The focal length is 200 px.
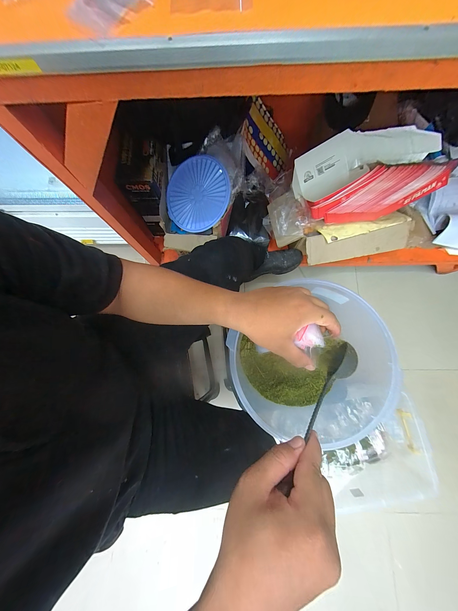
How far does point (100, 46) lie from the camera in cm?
22.9

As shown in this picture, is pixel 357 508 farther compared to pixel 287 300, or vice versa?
pixel 357 508

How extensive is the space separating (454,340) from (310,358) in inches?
49.94

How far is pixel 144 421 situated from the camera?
353 millimetres

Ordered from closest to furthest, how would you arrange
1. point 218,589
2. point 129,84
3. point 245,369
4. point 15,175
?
1. point 218,589
2. point 129,84
3. point 245,369
4. point 15,175

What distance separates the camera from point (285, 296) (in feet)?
0.83

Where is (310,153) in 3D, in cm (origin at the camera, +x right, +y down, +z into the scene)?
(29.1, -54.2, 70.2)

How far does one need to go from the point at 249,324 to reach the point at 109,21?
40.8 centimetres

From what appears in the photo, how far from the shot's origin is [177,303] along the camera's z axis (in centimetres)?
28.8

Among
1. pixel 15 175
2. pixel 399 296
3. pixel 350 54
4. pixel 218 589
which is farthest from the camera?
pixel 399 296

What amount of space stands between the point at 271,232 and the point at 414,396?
3.551ft

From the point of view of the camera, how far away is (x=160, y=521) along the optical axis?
935 mm

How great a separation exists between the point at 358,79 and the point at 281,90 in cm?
9.6

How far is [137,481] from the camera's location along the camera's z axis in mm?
335

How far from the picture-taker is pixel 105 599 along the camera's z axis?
2.496 feet

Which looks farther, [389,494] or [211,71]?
[389,494]

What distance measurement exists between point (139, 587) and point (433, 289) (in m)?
1.88

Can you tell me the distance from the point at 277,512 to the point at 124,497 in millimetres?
309

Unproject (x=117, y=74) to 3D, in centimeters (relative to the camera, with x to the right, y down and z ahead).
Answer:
(-14.2, -29.4, 25.0)

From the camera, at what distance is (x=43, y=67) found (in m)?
0.25

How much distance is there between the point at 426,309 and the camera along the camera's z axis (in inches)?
40.25

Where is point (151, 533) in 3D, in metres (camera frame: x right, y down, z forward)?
(-0.358, 1.046, 0.904)

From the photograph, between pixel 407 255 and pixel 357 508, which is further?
pixel 407 255
